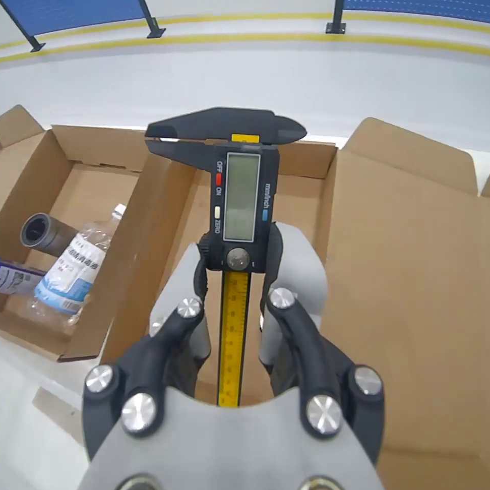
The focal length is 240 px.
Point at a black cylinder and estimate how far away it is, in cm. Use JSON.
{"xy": [44, 232], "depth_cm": 31.8}
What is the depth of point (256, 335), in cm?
29.6
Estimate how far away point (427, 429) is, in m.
0.213
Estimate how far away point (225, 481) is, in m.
0.047
